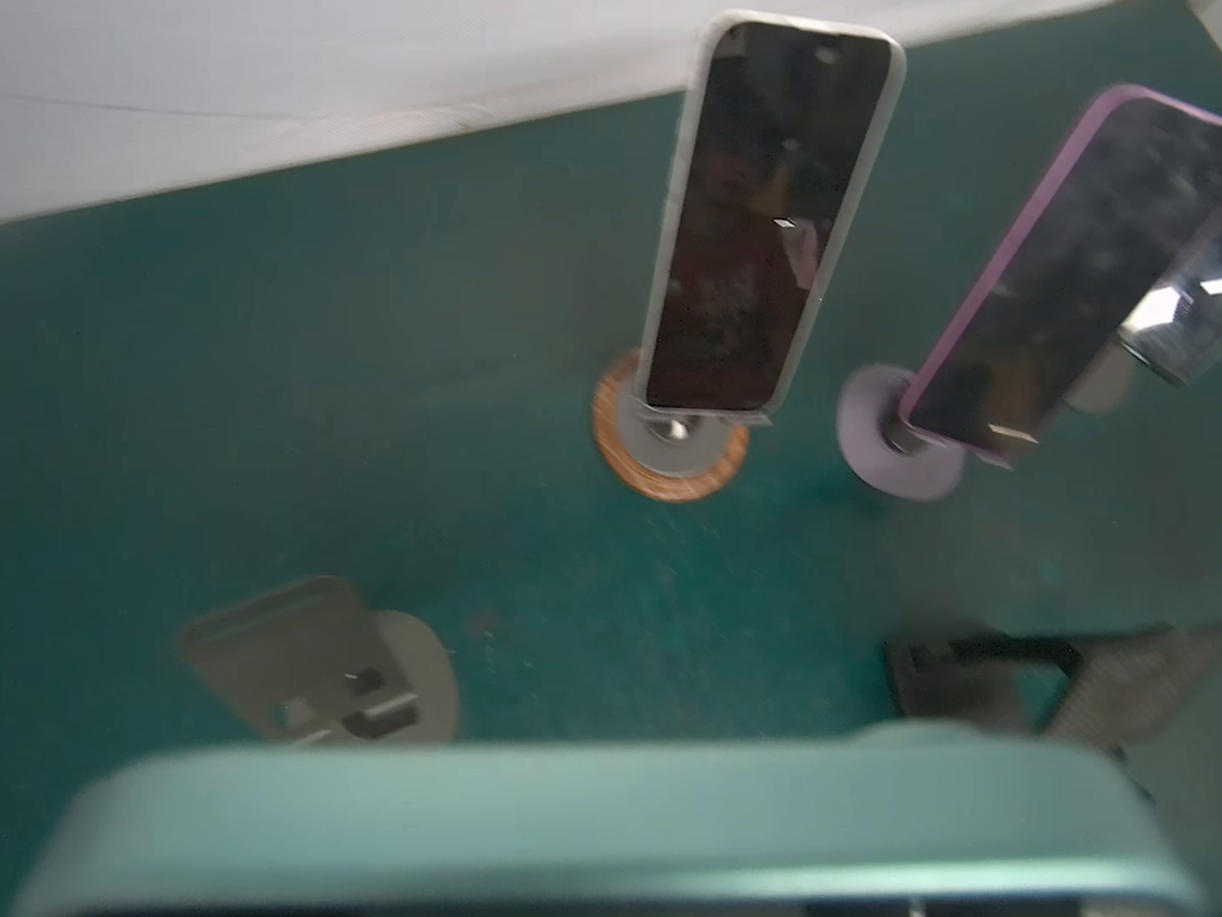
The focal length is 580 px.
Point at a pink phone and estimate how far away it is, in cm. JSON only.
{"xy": [1157, 166], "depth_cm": 22.2}
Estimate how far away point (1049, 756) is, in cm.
5.9
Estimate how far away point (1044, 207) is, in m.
0.237
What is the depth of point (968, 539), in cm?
35.6
